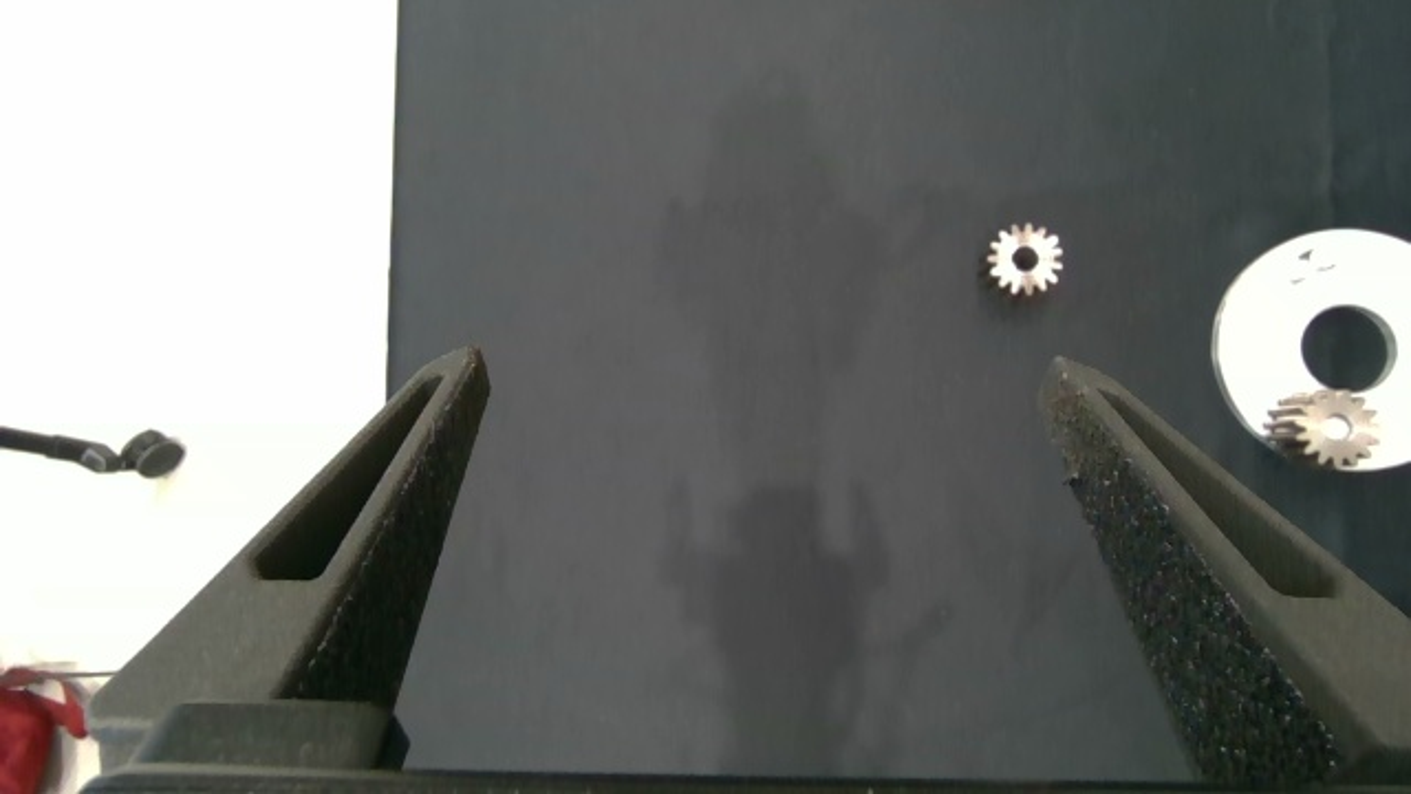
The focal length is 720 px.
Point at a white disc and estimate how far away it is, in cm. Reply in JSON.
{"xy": [1334, 267], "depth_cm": 40.7}
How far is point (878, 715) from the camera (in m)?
0.418
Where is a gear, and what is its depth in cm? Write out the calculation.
Pixel: (1026, 265)
Endpoints: (988, 259), (1057, 259)
Span in the image = 1057 - 988 = 69 px
Actual span ≈ 3.8 cm
Distance = focal length × actual span / span in the image = 720 × 3.8 / 69 = 39.7 cm
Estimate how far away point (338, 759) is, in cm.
5.7
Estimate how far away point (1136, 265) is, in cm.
42.6
